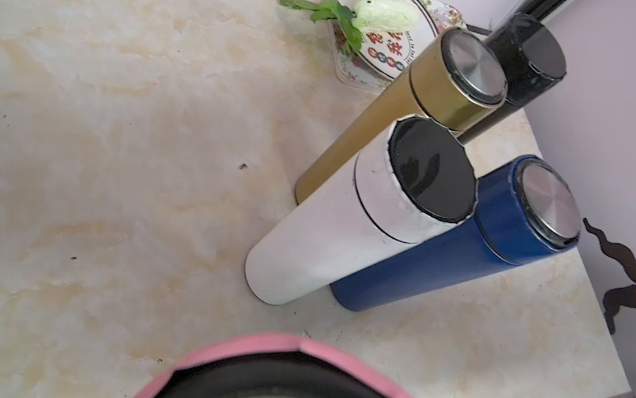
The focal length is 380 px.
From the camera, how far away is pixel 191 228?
36.4 centimetres

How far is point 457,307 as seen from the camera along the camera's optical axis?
0.508m

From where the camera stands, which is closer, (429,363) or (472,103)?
(472,103)

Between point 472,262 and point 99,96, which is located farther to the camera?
point 99,96

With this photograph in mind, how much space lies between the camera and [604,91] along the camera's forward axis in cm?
75.3

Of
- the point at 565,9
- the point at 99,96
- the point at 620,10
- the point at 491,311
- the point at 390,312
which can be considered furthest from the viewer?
the point at 565,9

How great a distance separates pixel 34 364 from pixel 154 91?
0.271 meters

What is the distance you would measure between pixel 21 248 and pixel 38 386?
0.344 feet

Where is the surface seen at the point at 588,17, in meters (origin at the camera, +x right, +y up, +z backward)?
(0.471, 0.299, -0.781)

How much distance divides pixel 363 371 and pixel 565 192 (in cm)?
26.0

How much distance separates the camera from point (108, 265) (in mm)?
311

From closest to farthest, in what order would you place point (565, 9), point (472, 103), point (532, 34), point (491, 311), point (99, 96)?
point (472, 103), point (532, 34), point (99, 96), point (491, 311), point (565, 9)

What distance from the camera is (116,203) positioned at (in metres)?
0.334

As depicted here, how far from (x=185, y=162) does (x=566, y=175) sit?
722mm

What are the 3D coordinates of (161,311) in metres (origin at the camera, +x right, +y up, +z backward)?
(-0.142, -0.095, -0.320)

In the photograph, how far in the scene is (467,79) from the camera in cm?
27.5

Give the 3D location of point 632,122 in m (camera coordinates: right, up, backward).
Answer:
(0.506, 0.113, -0.719)

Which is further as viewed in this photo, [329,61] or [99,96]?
[329,61]

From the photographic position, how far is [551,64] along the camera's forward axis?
0.339 meters

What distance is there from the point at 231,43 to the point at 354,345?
0.368 metres

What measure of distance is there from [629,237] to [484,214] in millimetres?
598

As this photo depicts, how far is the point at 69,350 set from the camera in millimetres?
273

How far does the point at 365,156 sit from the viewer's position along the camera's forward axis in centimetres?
22.4
